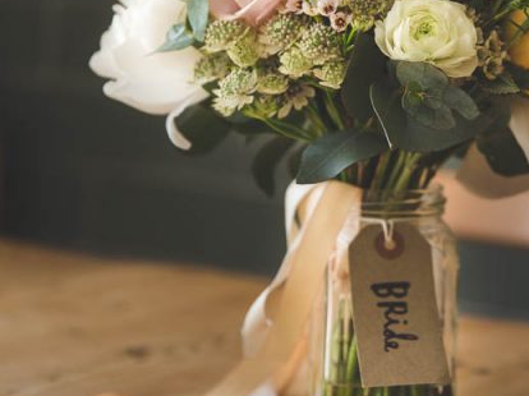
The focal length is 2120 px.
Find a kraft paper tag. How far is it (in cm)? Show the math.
Location: (396, 308)
Endpoints: (380, 225), (406, 383)
Apparent span = √((406 - 380)² + (383 - 225)²) = 160 px
Real span ≈ 8.7 cm
Depth = focal length · real span / apparent span = 2120 · 8.7 / 160 = 115.3 cm
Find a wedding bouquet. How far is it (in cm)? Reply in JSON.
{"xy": [377, 38], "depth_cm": 109.2}
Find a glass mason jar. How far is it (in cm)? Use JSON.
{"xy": [340, 344], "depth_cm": 116.1}
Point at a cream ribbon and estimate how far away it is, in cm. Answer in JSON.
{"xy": [260, 346], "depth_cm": 122.6}
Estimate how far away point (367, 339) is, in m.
1.13
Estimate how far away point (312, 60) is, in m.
1.10
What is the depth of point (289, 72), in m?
1.10
